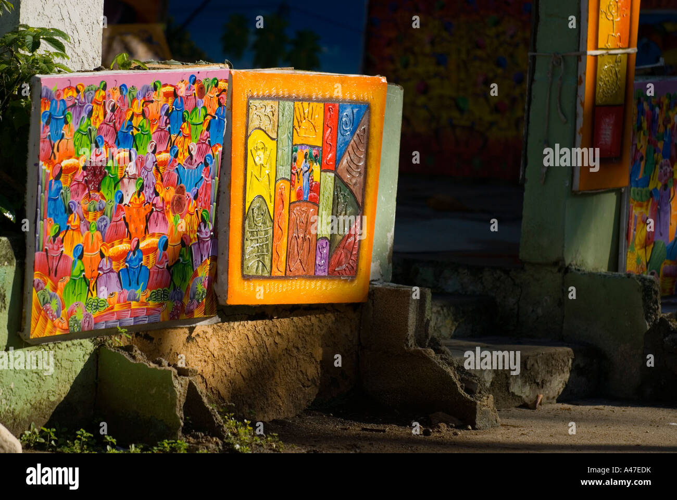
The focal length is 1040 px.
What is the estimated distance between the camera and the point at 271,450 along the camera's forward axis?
496cm

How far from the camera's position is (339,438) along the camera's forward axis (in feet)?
17.5

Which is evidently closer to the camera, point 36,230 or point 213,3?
point 36,230

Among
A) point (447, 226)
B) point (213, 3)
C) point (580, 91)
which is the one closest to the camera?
point (580, 91)

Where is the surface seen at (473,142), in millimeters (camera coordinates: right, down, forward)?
(1662, -1322, 12742)

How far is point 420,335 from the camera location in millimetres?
5879

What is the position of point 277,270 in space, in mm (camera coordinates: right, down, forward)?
(-321, 109, 5484)

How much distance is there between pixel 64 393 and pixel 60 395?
3 cm

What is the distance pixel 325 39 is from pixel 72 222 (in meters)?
8.07

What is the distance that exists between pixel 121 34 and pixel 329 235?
24.3 ft

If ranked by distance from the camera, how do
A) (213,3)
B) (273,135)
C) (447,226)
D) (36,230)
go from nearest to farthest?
(36,230)
(273,135)
(447,226)
(213,3)

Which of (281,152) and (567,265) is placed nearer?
(281,152)

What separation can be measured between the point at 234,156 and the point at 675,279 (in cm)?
454

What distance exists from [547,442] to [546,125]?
2320mm

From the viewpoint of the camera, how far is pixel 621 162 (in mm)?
7297

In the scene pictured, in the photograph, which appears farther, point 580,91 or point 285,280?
point 580,91

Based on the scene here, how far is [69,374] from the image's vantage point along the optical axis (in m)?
4.86

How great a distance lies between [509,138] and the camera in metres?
12.6

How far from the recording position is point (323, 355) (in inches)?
233

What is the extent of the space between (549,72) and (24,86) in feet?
11.6

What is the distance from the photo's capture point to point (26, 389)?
4.68 m

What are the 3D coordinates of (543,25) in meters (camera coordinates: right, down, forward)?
(1.36, -1.49, 6.89)

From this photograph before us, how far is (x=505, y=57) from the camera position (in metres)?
12.5
